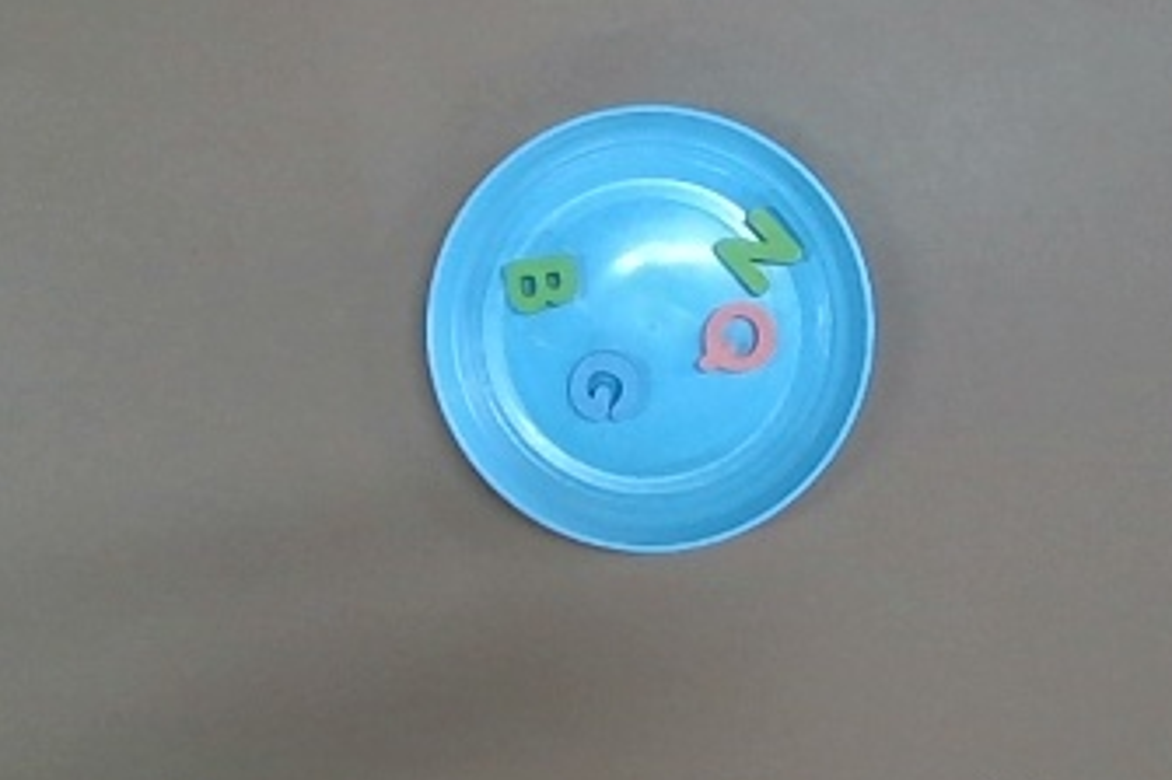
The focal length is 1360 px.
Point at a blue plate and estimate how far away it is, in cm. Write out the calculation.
Position in the image: (652, 302)
Edge pixels: (428, 328), (872, 328)
Apparent span = 872 - 428 = 444 px
Real span ~ 19.7 cm
Distance from the camera = focal length * real span / apparent span = 1360 * 19.7 / 444 = 60.3 cm
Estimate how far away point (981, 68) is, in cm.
62.5
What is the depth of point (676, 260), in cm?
62.0
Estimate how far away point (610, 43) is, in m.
0.62
